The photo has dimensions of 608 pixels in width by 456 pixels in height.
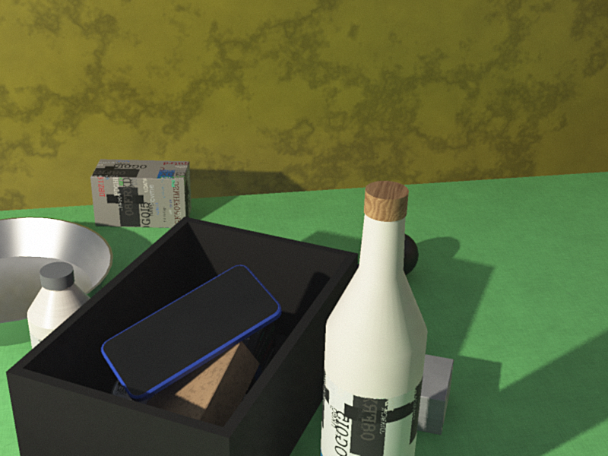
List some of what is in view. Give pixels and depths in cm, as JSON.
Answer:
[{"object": "box", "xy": [140, 193], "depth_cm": 115.7}, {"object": "phone", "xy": [190, 332], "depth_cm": 76.7}, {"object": "bottle", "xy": [375, 342], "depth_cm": 62.2}]

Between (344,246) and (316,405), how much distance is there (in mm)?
333

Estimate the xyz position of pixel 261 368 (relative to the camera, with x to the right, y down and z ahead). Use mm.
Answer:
(-42, 141, 874)

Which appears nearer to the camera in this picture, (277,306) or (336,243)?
(277,306)

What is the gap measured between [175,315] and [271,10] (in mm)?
667

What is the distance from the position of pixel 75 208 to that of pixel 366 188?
0.721 metres

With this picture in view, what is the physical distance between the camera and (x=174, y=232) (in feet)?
3.020

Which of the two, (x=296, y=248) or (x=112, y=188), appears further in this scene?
(x=112, y=188)

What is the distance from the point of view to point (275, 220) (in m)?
1.208

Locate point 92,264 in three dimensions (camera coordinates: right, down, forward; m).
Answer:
(-0.257, 0.044, 1.061)

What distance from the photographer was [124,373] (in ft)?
2.448

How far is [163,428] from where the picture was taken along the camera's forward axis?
0.664 meters

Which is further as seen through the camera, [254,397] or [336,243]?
[336,243]

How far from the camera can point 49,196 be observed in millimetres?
1377

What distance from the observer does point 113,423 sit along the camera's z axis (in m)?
0.683

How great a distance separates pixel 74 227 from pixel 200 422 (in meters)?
0.503

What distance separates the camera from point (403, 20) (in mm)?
1355

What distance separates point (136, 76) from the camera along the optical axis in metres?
1.315
